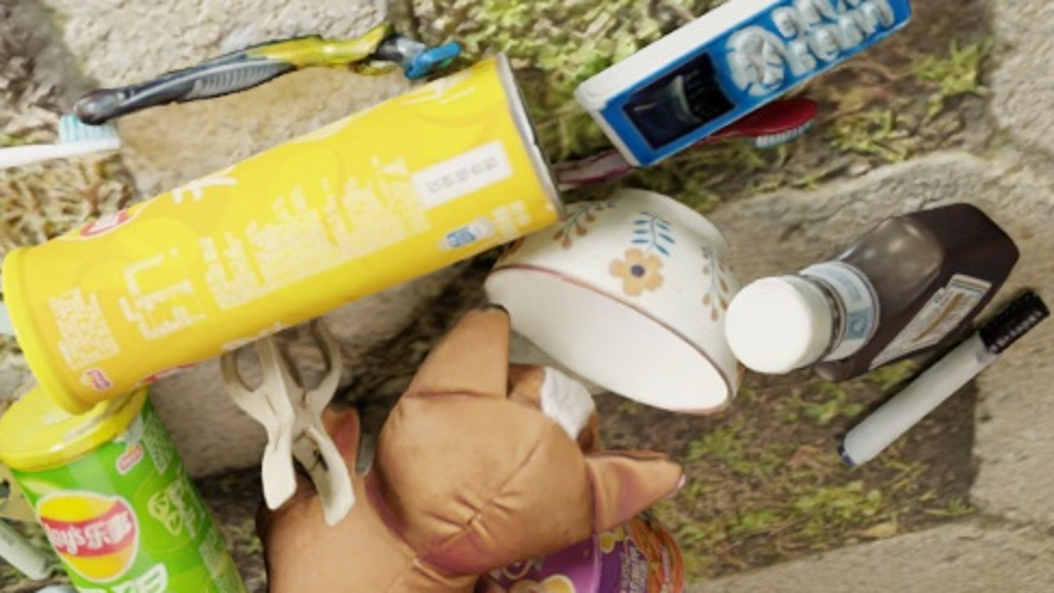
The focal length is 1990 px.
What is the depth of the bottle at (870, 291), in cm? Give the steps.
Edge pixels: (741, 364), (1013, 240)
Actual span across the view ≈ 12.4 cm
Span in pixels = √((1013 - 741)² + (364 - 240)²) = 299 px
Distance = focal length × actual span / span in pixels = 1990 × 12.4 / 299 = 82.5 cm
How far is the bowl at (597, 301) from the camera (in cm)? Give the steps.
Edge pixels: (485, 285), (737, 285)
Actual span across the view ≈ 10.5 cm
Span in pixels = 737 - 485 = 252 px
Distance = focal length × actual span / span in pixels = 1990 × 10.5 / 252 = 82.9 cm
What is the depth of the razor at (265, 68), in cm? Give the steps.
Edge pixels: (80, 99), (462, 46)
Actual span across the view ≈ 14.3 cm
Span in pixels = √((462 - 80)² + (99 - 46)²) = 386 px
Distance = focal length × actual span / span in pixels = 1990 × 14.3 / 386 = 73.7 cm
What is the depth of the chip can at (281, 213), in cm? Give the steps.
Edge pixels: (17, 338), (534, 135)
Actual span across the view ≈ 21.6 cm
Span in pixels = √((534 - 17)² + (338 - 135)²) = 555 px
Distance = focal length × actual span / span in pixels = 1990 × 21.6 / 555 = 77.4 cm
